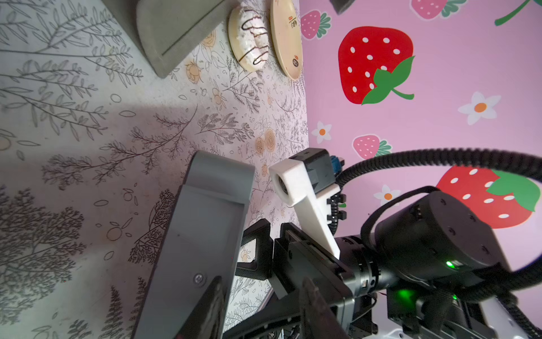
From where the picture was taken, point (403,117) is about forty-eight centimetres away.
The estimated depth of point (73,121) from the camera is twelve centimetres.
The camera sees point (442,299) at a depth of thirteen centimetres.
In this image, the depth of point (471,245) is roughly twelve centimetres.
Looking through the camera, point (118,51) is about fourteen centimetres away.
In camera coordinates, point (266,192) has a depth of thirty-three centimetres.
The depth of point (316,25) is fifty-two centimetres.
